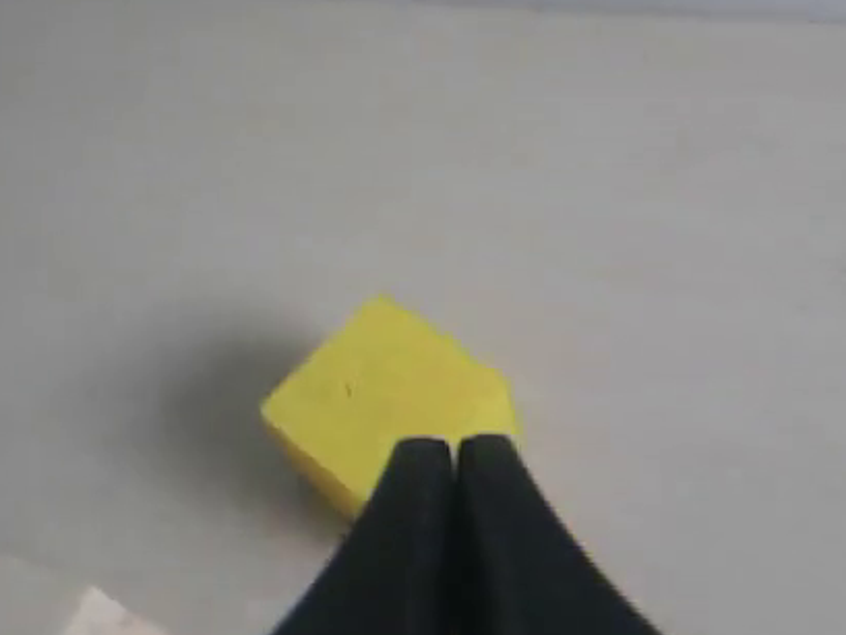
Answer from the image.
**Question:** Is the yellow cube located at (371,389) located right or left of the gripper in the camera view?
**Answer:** Left.

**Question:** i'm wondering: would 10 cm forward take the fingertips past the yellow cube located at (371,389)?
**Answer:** Nope.

